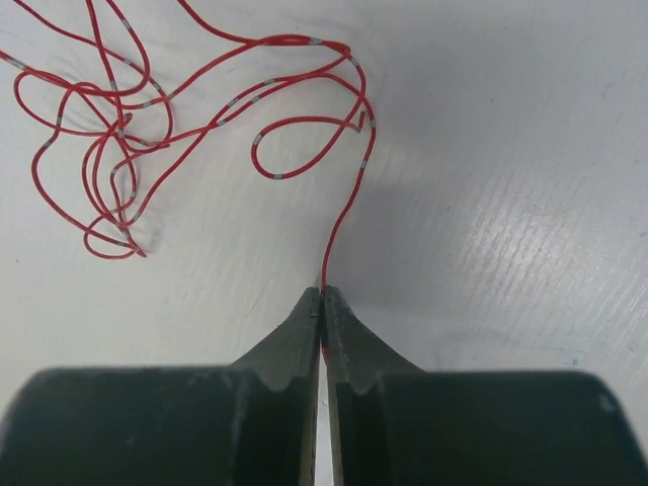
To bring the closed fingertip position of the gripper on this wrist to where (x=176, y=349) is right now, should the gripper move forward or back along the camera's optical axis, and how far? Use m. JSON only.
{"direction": "forward", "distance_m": 0.026}

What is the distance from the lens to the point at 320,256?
0.493ft

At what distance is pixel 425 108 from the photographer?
131 millimetres

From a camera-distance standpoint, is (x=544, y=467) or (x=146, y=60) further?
(x=146, y=60)

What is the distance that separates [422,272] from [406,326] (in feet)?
0.071

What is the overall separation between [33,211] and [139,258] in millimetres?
58

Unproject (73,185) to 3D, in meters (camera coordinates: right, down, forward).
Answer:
(-0.111, -0.028, 0.172)

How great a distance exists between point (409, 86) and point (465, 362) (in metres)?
0.100

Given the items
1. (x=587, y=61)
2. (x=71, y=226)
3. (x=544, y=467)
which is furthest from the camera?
(x=71, y=226)

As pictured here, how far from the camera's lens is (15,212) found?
7.20 inches

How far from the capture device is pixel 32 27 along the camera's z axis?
6.37 inches

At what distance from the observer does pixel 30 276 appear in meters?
0.188

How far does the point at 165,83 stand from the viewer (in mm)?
152

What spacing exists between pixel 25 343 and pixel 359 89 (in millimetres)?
203

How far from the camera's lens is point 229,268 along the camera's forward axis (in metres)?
0.161

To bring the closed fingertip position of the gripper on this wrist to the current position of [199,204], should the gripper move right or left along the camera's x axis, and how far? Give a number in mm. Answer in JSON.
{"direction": "left", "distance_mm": 49}

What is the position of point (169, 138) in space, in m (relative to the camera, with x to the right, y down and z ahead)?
(-0.061, -0.044, 0.155)

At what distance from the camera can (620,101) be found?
11.7cm

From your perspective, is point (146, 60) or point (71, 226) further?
point (71, 226)

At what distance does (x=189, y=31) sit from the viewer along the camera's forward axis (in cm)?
14.6

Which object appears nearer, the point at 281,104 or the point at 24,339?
the point at 281,104

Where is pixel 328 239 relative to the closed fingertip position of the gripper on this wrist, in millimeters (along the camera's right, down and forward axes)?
(3, -21, -1)

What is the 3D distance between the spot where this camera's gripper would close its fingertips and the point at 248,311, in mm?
34

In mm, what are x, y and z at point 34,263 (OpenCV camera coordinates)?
(-138, 7, 186)

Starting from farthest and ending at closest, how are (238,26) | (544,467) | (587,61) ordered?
(238,26), (587,61), (544,467)

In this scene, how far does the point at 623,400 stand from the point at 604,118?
0.307 feet

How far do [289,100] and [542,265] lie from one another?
10.4cm
